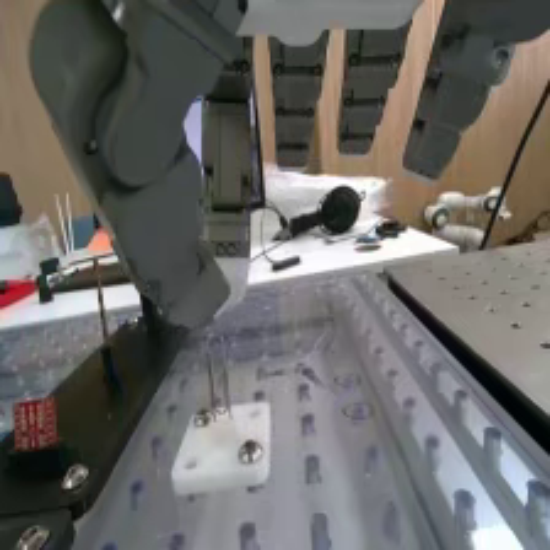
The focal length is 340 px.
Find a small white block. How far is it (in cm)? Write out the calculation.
Position in the image: (207, 460)
Opposite edges: (220, 418), (220, 489)
Span in pixels = 489 - 418 = 71 px
Physical span ≈ 3.0 cm
Distance from the camera = focal length · physical span / span in pixels = 340 · 3.0 / 71 = 14.4 cm
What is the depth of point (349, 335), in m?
0.238
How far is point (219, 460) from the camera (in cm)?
14.0
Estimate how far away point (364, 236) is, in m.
0.857
